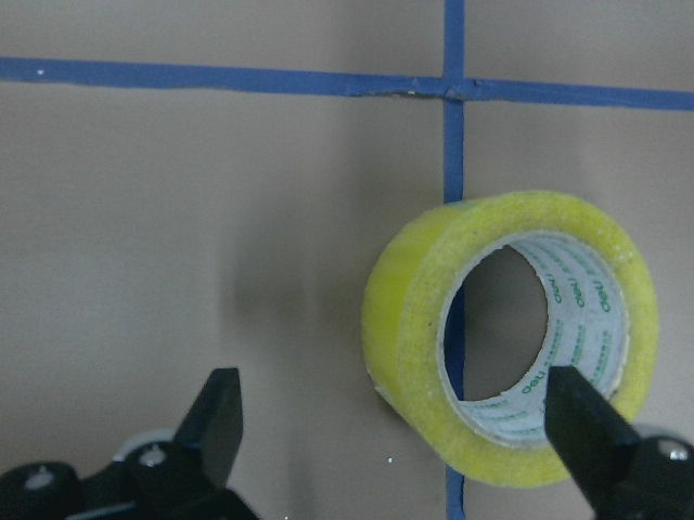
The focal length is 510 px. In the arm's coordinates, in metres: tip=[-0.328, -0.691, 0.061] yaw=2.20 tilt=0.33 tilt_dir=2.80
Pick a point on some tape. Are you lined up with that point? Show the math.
Tape: pixel (589, 265)
Where the gripper would land: (345, 343)
Offset right in the picture ≈ 0.090 m
Offset up in the picture ≈ 0.033 m
Picture right, in the arm's axes = (cos(yaw), sin(yaw)) = (cos(2.20), sin(2.20)) = (-0.589, 0.808)
Picture up, in the arm's axes = (-sin(yaw), cos(yaw)) = (-0.808, -0.589)
Move = offset right × picture right + offset up × picture up = 0.090 × (-0.589, 0.808) + 0.033 × (-0.808, -0.589) = (-0.080, 0.053) m
New position = tip + move = (-0.328, -0.691) + (-0.080, 0.053) = (-0.408, -0.638) m
Distance to move = √((-0.080)² + 0.053²) = 0.096 m
Lined up (within 0.02 m)? 0.096 ≥ 0.02, so no
